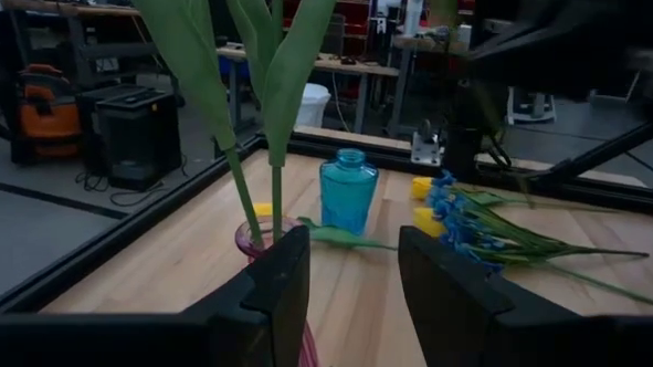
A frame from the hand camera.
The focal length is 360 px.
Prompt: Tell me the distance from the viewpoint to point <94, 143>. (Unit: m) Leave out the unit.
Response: 2.164

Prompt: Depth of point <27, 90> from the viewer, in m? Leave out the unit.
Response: 2.206

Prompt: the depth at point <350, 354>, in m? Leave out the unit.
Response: 0.281

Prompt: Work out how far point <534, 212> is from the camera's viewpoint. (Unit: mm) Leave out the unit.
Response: 532

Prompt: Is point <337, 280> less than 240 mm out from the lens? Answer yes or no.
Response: No

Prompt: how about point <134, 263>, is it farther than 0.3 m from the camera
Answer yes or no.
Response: Yes

